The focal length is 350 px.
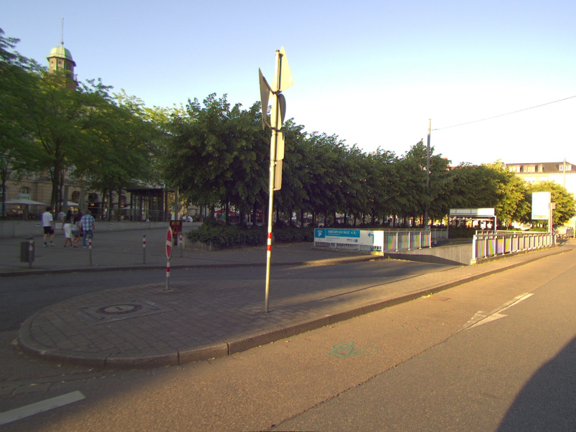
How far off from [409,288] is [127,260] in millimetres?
9176

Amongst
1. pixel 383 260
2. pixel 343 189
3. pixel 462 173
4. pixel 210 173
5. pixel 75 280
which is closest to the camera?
pixel 75 280

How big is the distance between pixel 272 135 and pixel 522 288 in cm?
758

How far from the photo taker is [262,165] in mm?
18777

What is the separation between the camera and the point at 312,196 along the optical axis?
24.2 meters

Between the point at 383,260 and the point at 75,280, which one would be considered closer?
the point at 75,280

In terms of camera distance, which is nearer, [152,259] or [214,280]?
[214,280]

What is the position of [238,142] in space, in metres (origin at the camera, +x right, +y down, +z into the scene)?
(-2.23, -3.21, 16.01)

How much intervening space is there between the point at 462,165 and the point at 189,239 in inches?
1252

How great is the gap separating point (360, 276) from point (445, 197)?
2755 cm

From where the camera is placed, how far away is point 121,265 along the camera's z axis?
37.0ft

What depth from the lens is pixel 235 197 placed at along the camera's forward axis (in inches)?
694

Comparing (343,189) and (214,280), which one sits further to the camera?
(343,189)

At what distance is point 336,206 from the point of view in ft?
84.3

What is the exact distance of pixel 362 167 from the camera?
27.2 meters

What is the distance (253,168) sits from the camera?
702 inches

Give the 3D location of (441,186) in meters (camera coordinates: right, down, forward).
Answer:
(14.06, -2.60, 32.67)

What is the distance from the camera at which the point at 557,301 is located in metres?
7.43

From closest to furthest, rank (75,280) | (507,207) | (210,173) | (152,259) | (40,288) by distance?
(40,288) < (75,280) < (152,259) < (210,173) < (507,207)

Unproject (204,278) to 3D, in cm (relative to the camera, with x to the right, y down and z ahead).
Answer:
(-201, 145, 850)

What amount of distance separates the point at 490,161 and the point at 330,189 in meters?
24.7

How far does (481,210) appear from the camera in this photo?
31.0 metres

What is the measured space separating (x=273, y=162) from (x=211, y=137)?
10.0 m
